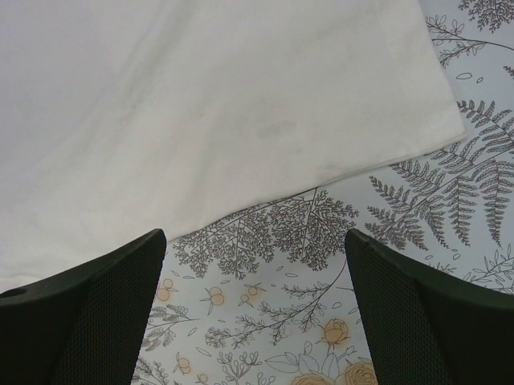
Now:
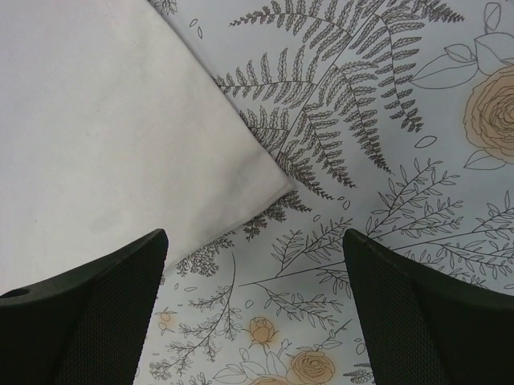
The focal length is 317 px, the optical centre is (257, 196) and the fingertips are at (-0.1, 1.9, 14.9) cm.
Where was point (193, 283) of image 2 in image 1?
[297, 271]
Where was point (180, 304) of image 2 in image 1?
[274, 284]
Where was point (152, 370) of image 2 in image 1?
[208, 335]
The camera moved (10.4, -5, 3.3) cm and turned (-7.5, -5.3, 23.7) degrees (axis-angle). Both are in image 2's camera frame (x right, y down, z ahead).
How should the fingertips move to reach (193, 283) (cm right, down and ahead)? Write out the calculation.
Match in image 1: (297, 271)
Lens distortion: small
With the camera's turn undone = (297, 271) rotated by (7.5, 5.3, -23.7) degrees = (344, 202)
Parallax in x = 344 - 193 = 151 px
Pixels from centre = 344 - 257 = 87 px
Depth = (focal length * move right - pixels from centre * move ahead) / parallax = (317 * 10.4 - 87 * 3.3) / 151 = (3296.8 - 287.1) / 151 = 3009.7 / 151 = 19.9 cm
Right of the camera = (x - centre x) * depth / focal length = (193 - 257) * 19.9 / 317 = -4.0 cm
Down from the camera = (y - centre y) * depth / focal length = (283 - 196) * 19.9 / 317 = 5.5 cm
From the fingertips = (right, down, depth) - fingertips = (-4.0, 5.5, 19.9) - (-0.1, 1.9, 14.9) = (-3.9, 3.6, 5.0) cm
Would closing now pinch that exact spot? no
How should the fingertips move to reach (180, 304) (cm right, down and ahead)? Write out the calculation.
Match in image 1: (274, 284)
Lens distortion: small
With the camera's turn undone = (274, 284) rotated by (7.5, 5.3, -23.7) degrees = (327, 223)
Parallax in x = 327 - 180 = 147 px
Pixels from centre = 327 - 257 = 70 px
Depth = (focal length * move right - pixels from centre * move ahead) / parallax = (317 * 10.4 - 70 * 3.3) / 147 = (3296.8 - 231) / 147 = 3065.8 / 147 = 20.9 cm
Right of the camera = (x - centre x) * depth / focal length = (180 - 257) * 20.9 / 317 = -5.1 cm
Down from the camera = (y - centre y) * depth / focal length = (304 - 196) * 20.9 / 317 = 7.1 cm
From the fingertips = (right, down, depth) - fingertips = (-5.1, 7.1, 20.9) - (-0.1, 1.9, 14.9) = (-5.0, 5.2, 6.0) cm
Would closing now pinch that exact spot? no
